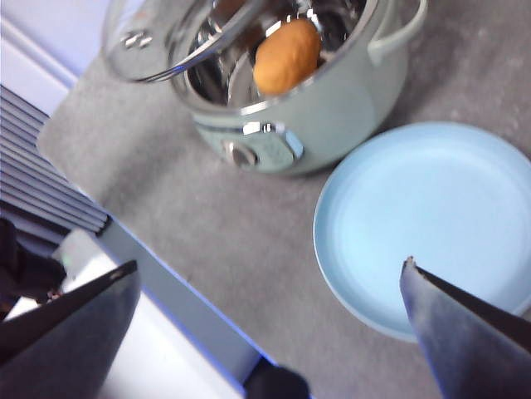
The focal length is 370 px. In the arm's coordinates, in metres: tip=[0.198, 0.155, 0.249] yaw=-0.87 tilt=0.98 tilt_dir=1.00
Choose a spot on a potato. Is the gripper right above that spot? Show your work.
Potato: pixel (286, 55)
Where the gripper would land: (380, 362)
Error right in the picture ≈ -0.038 m
Error up in the picture ≈ 0.281 m
Picture right, in the arm's axes = (cos(yaw), sin(yaw)) = (cos(-0.87), sin(-0.87)) = (0.645, -0.764)
Picture up, in the arm's axes = (-sin(yaw), cos(yaw)) = (0.764, 0.645)
Move = error right × picture right + error up × picture up = -0.038 × (0.645, -0.764) + 0.281 × (0.764, 0.645) = (0.190, 0.210) m
Goal = tip + move = (0.198, 0.155) + (0.190, 0.210) = (0.388, 0.365) m
Length of the move = √(0.190² + 0.210²) = 0.283 m
Lined up (within 0.02 m)? 0.283 ≥ 0.02, so no
